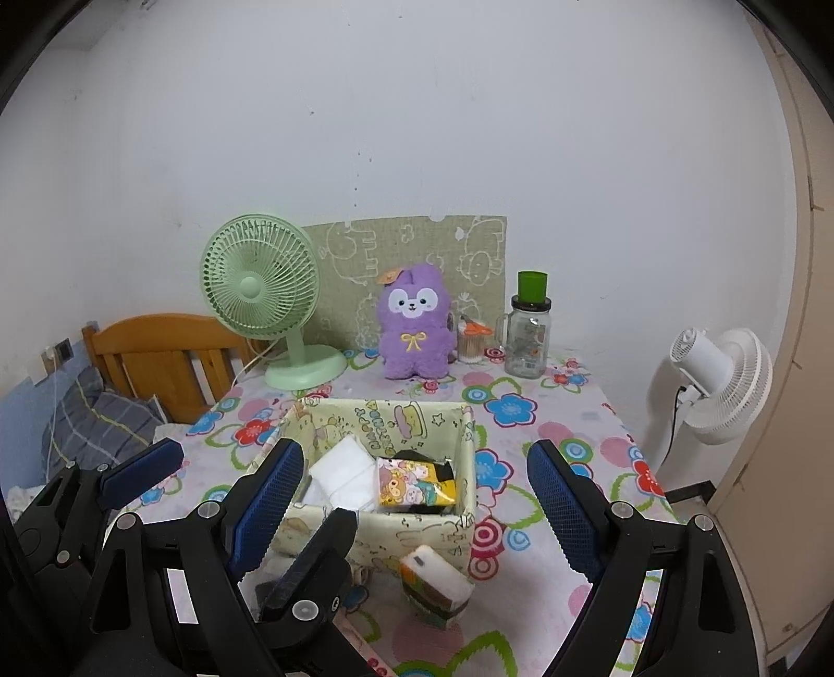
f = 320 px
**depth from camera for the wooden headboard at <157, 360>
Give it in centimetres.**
77.5 cm

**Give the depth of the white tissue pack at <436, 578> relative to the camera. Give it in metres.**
0.184 m

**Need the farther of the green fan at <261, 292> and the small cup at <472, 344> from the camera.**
the small cup

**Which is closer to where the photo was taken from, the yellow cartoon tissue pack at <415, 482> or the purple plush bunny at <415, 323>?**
the yellow cartoon tissue pack

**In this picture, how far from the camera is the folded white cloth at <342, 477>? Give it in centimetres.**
31.1 cm

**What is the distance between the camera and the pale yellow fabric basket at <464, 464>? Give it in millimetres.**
262 mm

